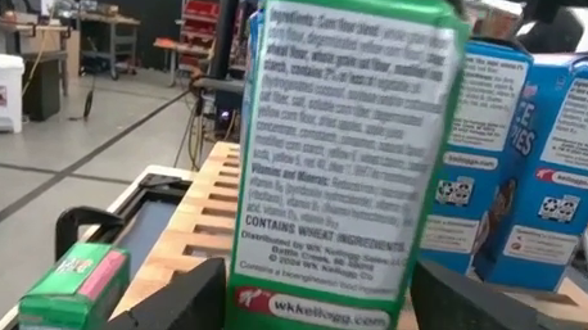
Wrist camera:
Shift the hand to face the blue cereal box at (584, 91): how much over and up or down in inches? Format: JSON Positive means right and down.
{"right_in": 5.1, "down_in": -1.5}
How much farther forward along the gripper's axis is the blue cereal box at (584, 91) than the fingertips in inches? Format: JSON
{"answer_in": 4.0}
